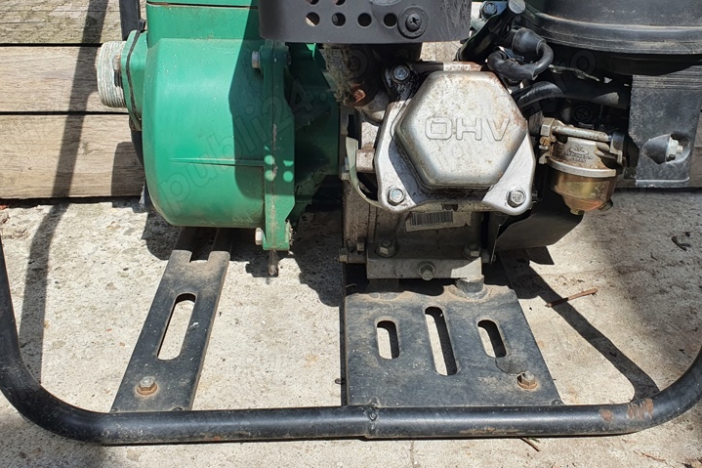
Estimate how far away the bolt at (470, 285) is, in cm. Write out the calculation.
Edge pixels: (455, 286), (484, 286)
Physical size ≈ 2.5 cm
Size in the image = 484 - 455 = 29 px
Focal length ≈ 730 px
Distance from the camera = focal length × physical size / size in the image = 730 × 2.5 / 29 = 62.9 cm
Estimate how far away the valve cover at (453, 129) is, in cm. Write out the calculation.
Edge pixels: (395, 129), (527, 129)
Physical size ≈ 9.5 cm
Size in the image = 527 - 395 = 132 px
Distance from the camera = focal length × physical size / size in the image = 730 × 9.5 / 132 = 52.5 cm
